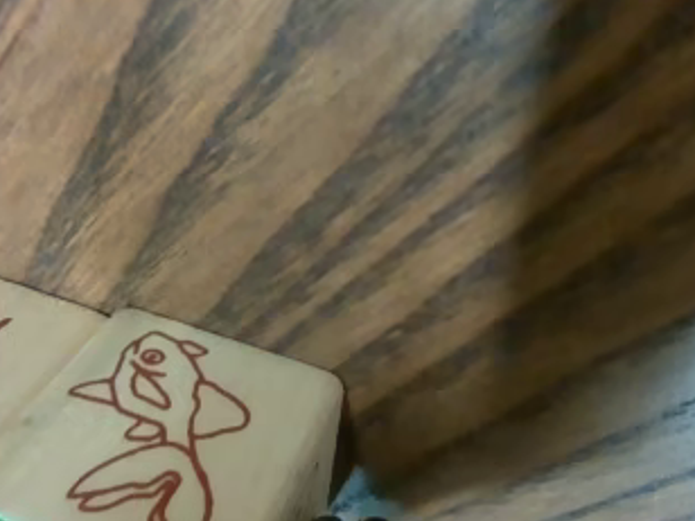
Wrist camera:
What's the camera's distance to pixel (639,271)?
[A] 5.0 inches
[B] 2.6 inches
[C] 9.6 inches
=> [B] 2.6 inches
What depth would a depth sensor at the camera report for the fish at (165,452)?
[A] 1.7 inches
[B] 5.2 inches
[C] 9.2 inches
[D] 3.0 inches
=> [D] 3.0 inches
Pixel (405,276) is how far from the camera?
[A] 2.9 inches
[B] 6.0 inches
[C] 1.4 inches
=> [A] 2.9 inches
